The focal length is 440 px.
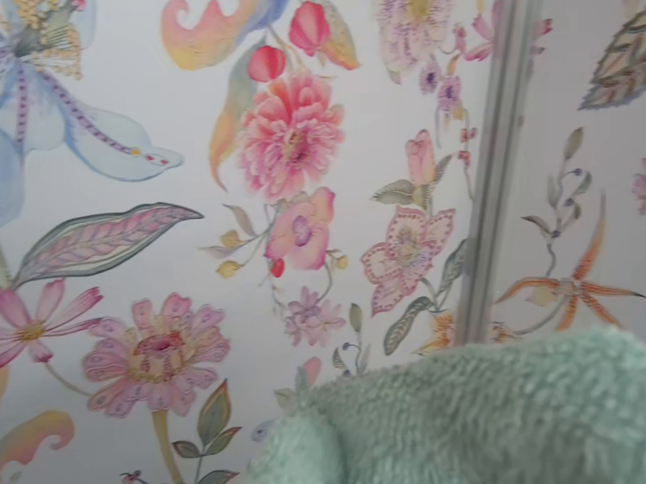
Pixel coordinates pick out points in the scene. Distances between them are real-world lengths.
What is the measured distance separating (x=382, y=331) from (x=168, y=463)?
0.33 meters

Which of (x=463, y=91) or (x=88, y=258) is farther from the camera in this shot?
(x=463, y=91)

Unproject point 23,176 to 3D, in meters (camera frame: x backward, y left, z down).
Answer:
(-0.332, 0.229, -0.046)

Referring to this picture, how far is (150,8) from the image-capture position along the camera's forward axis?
353mm

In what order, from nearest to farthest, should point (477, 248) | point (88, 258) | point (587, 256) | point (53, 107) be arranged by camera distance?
1. point (53, 107)
2. point (88, 258)
3. point (587, 256)
4. point (477, 248)

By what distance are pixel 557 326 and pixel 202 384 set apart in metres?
0.50

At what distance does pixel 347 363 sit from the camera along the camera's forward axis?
2.059 ft

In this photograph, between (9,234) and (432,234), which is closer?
(9,234)

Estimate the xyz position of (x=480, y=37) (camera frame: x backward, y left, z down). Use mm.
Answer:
(-575, -199, -242)

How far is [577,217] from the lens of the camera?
579mm

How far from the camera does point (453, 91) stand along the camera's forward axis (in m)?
0.58

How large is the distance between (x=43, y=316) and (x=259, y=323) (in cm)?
22.1

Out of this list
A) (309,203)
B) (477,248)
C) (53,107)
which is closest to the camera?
(53,107)

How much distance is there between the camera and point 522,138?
0.62m

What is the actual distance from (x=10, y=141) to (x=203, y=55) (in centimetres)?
16.4

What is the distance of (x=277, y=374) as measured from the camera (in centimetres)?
55.5

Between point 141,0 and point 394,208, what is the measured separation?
1.175 ft

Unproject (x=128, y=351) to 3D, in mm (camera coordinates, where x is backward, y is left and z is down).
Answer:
(-425, 192, 102)

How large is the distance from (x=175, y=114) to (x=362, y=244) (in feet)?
0.91

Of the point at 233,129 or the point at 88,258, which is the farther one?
the point at 233,129

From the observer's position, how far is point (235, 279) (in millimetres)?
474

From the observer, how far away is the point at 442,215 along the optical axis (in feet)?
2.10

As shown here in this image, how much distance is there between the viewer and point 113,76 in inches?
13.78
